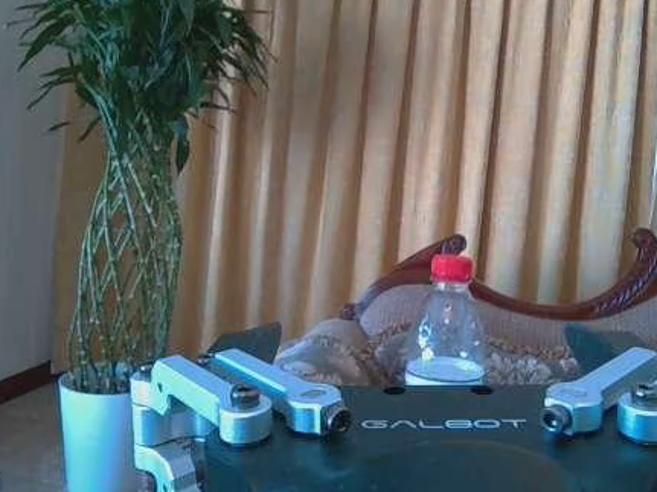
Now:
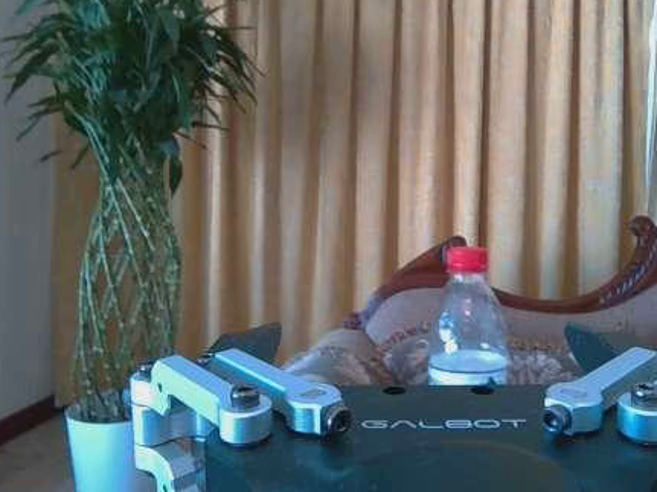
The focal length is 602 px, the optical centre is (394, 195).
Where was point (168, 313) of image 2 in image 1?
[166, 289]
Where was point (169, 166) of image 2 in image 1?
[177, 145]
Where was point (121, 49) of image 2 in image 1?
[136, 25]
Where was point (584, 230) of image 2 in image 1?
[586, 238]
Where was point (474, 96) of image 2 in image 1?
[486, 96]
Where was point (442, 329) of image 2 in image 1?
[421, 335]
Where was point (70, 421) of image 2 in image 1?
[63, 388]
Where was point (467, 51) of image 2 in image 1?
[482, 49]
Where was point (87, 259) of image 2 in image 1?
[90, 231]
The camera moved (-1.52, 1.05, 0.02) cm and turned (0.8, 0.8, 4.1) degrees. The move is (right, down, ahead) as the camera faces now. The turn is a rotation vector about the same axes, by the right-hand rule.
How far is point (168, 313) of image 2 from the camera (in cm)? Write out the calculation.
Match in image 1: (166, 289)
Lens distortion: small
Corrected for the turn = (166, 289) rotated by (-0.8, -0.8, -4.1) degrees = (163, 315)
Disparity in x = 163 - 168 = -5 px, too small to triangulate
Depth by eye ≈ 193.5 cm
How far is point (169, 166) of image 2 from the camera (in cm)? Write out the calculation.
Match in image 1: (177, 145)
Lens distortion: small
Corrected for the turn = (177, 145) rotated by (-0.8, -0.8, -4.1) degrees = (165, 169)
Disparity in x = 165 - 169 = -4 px, too small to triangulate
Depth by eye ≈ 205.5 cm
